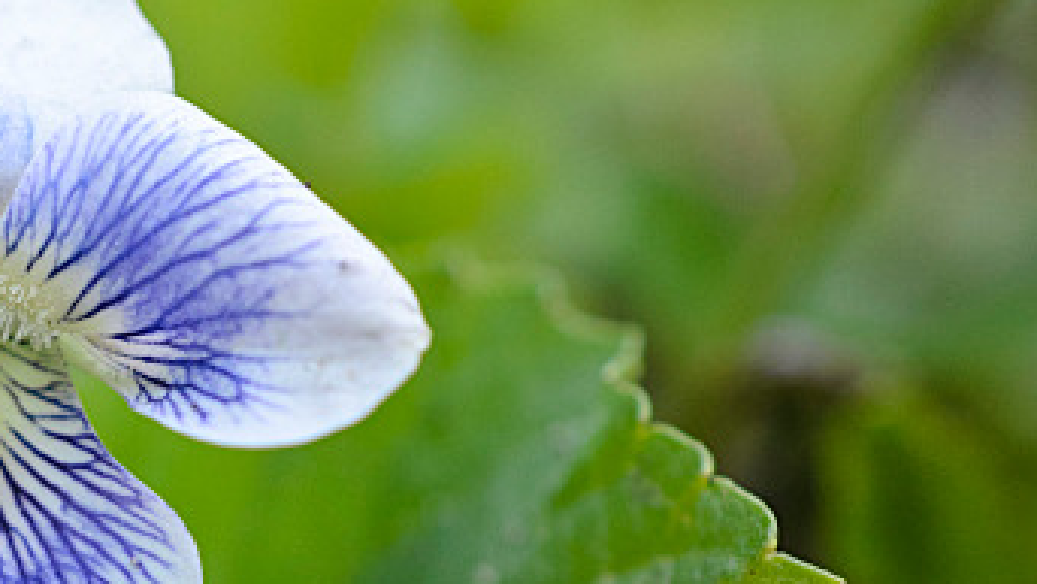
<question>Determine whether the white petal at [191, 282] is narrower than 0.02 m. Yes or no?</question>
<answer>yes</answer>
